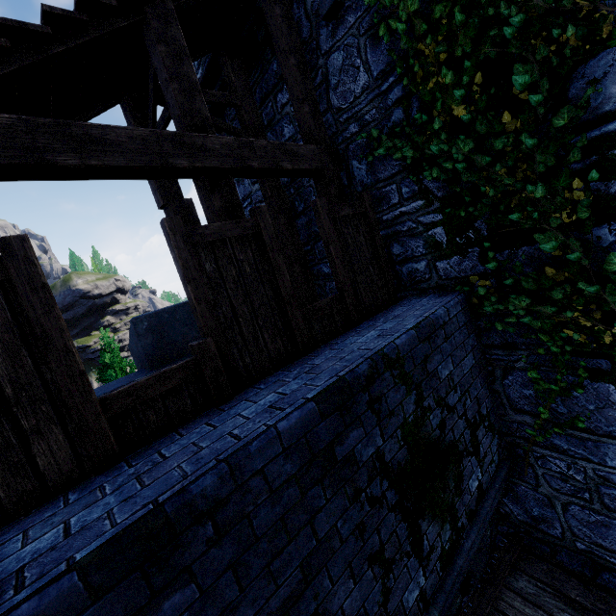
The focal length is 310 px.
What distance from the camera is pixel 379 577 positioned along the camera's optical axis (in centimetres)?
256

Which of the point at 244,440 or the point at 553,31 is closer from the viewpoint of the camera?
the point at 244,440

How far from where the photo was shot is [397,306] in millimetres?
4477

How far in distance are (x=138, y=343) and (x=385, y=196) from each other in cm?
488

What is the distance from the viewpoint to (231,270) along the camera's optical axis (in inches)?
120

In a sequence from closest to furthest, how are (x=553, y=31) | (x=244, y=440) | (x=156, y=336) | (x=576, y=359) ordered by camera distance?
(x=244, y=440), (x=553, y=31), (x=576, y=359), (x=156, y=336)

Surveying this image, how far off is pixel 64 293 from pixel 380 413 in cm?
8592

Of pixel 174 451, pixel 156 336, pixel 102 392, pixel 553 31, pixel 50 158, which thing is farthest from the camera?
pixel 156 336

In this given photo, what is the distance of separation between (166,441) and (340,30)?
5613 millimetres

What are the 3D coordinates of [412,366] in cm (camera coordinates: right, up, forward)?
(107, -60, 316)

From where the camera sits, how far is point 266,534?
76.7 inches

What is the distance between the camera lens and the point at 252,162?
3.79 metres

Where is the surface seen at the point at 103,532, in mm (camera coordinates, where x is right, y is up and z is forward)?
(-1019, -1119, 1534)

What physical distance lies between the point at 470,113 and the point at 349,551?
4.36 m

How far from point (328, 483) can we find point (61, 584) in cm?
157

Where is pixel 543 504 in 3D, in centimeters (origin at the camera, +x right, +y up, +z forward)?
(332, -277, 434)

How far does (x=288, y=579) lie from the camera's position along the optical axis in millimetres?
2016

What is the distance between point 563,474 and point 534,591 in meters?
1.58

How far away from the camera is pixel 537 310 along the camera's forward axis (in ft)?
11.5

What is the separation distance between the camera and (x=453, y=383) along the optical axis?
3670 millimetres

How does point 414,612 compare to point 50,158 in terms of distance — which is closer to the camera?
point 50,158

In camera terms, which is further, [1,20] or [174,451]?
[1,20]

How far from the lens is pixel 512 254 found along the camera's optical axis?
3.64 metres
